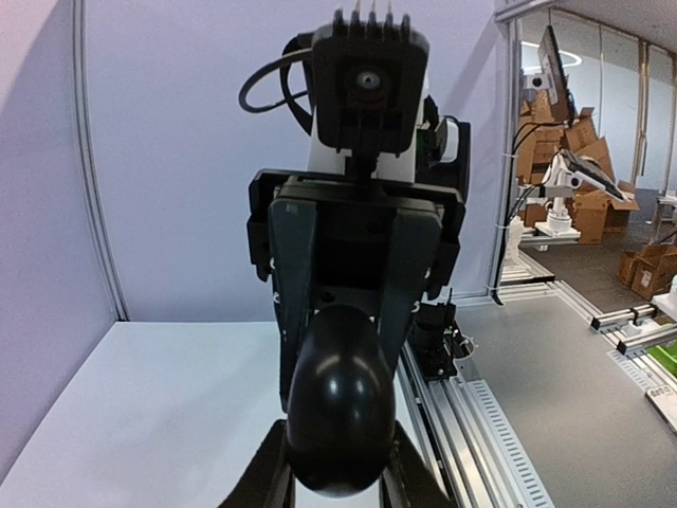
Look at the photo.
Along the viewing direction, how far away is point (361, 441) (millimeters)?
65 millimeters.

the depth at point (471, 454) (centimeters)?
46.7 centimeters.

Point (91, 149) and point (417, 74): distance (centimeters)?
90.6 centimeters.

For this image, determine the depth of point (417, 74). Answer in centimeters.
10.1 centimeters.

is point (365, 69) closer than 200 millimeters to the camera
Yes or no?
Yes.

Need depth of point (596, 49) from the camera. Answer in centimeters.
325.3 centimeters.

